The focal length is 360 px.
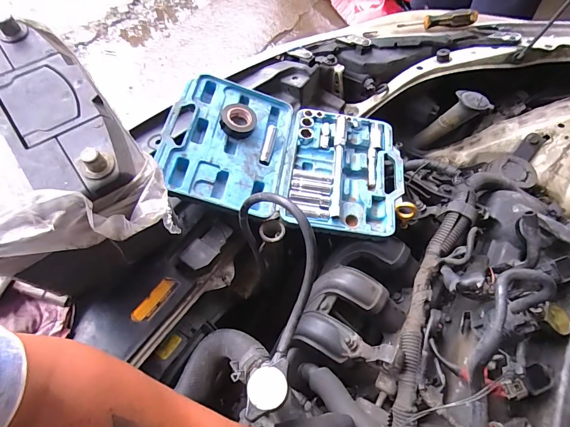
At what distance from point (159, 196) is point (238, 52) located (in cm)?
170.5

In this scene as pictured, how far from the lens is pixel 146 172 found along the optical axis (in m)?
0.371

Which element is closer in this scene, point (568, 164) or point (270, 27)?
point (568, 164)

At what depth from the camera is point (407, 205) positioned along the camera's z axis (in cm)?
55.1

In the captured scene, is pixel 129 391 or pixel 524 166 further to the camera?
pixel 524 166

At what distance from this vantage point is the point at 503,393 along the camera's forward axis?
1.382 ft

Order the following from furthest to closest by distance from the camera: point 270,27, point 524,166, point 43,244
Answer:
point 270,27 → point 524,166 → point 43,244

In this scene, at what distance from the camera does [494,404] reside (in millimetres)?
443

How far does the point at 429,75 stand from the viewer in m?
0.689

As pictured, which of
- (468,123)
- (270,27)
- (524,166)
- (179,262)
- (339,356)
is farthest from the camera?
(270,27)

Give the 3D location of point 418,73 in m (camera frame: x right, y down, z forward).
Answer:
(0.260, -0.275, 0.694)

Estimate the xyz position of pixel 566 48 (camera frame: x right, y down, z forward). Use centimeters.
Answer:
(49.9, -29.4, 62.5)

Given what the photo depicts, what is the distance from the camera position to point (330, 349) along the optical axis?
0.483 meters

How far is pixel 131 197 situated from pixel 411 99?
0.586 m

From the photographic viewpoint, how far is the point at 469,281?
42.8 cm

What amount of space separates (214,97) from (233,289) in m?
0.331

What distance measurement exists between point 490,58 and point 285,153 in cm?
43.4

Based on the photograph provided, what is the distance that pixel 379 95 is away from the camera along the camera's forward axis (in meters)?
0.718

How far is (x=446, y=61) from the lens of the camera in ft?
2.220

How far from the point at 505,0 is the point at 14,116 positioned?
1.212 metres

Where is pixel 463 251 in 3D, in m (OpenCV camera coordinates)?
(0.248, 0.053, 0.497)

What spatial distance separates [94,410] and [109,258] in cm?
26.6

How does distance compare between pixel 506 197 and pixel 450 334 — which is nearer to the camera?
pixel 450 334
